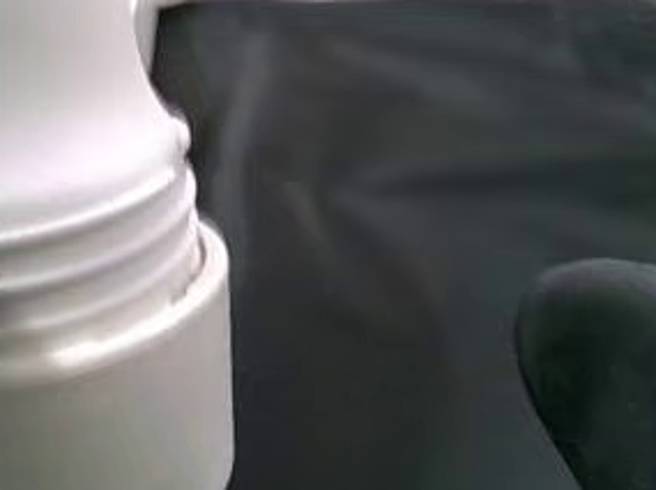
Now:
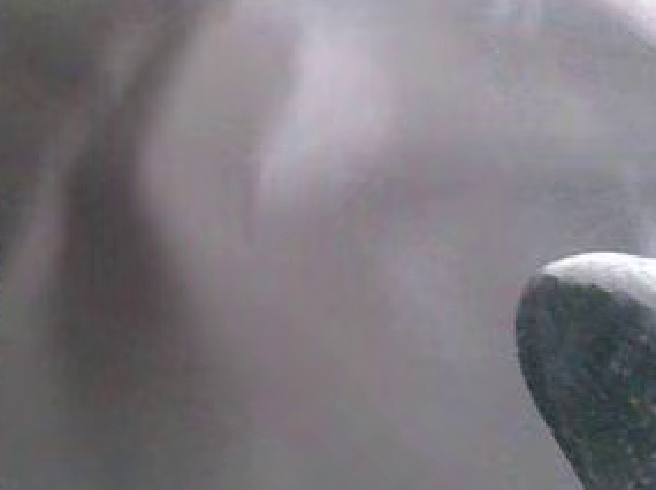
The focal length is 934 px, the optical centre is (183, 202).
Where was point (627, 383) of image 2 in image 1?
on the gripper
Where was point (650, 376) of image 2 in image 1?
on the gripper
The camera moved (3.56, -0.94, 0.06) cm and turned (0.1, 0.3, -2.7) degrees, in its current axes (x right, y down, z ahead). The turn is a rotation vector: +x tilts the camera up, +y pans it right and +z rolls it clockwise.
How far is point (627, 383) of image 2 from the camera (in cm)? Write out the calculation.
Match in image 1: it moves with the camera, so can't triangulate
Depth: about 8.1 cm
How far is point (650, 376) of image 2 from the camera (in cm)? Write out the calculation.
Match in image 1: it moves with the camera, so can't triangulate
Depth: about 7.8 cm
